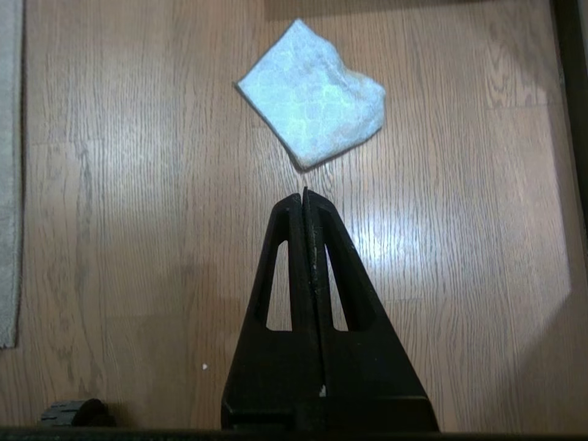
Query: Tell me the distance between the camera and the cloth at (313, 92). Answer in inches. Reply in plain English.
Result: From the viewpoint of this photo, the cloth at (313, 92) is 25.1 in away.
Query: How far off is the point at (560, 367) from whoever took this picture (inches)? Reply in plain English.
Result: In camera coordinates, the point at (560, 367) has a depth of 24.1 in.
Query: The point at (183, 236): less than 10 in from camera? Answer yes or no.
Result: No.
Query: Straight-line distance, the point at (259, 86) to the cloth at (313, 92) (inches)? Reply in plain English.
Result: Between the point at (259, 86) and the cloth at (313, 92), the distance is 3.6 in.
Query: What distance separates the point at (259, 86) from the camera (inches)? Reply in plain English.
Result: The camera is separated from the point at (259, 86) by 25.7 in.
